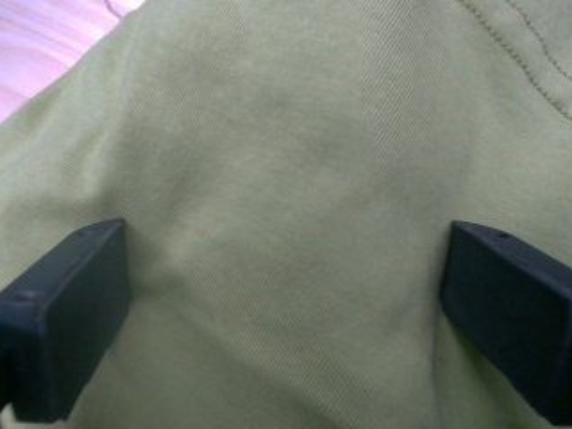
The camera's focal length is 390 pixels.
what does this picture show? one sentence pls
It shows a dark two-fingered gripper close up against a piece of olive-green stitched fabric.

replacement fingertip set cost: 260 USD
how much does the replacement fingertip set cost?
The replacement fingertip set costs 260 USD.

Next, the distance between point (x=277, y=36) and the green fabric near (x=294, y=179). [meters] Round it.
The distance is about 0.03 meters.

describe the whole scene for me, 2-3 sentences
A close-up of olive-green twill fabric with soft folds fills most of the view, with stitched seams at the top right. Two dark gripper fingers come in from the left and right edges. A pale pinkish surface shows in the top left corner.

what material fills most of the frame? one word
Fabric

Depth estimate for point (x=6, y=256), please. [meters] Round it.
Looks like 0.08 meters.

